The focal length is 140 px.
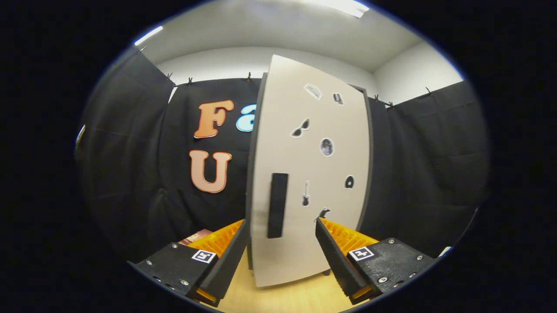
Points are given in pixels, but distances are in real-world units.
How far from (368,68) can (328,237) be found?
255.1 centimetres

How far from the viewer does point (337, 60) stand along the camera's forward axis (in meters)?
1.41

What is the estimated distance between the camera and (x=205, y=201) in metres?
0.71

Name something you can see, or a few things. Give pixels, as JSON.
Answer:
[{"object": "pale sticker-dotted cabinet", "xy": [313, 174]}]

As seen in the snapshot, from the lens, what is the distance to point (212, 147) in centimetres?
76.2

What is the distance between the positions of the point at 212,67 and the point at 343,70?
1643 millimetres

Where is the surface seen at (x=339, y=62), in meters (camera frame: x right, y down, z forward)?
(0.806, -1.622, 1.407)

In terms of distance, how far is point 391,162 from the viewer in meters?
0.92

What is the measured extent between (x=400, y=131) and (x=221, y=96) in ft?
4.75

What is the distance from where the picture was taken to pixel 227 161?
75.6 centimetres

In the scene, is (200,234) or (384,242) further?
(200,234)

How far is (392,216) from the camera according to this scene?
0.82 meters

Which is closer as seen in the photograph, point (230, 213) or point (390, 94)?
point (230, 213)

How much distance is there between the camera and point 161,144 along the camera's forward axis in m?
0.71

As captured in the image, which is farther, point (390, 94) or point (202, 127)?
point (390, 94)

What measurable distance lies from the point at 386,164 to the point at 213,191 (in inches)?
49.02

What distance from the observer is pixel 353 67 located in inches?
56.84

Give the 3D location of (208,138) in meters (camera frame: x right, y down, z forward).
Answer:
(-0.448, -0.161, 0.768)
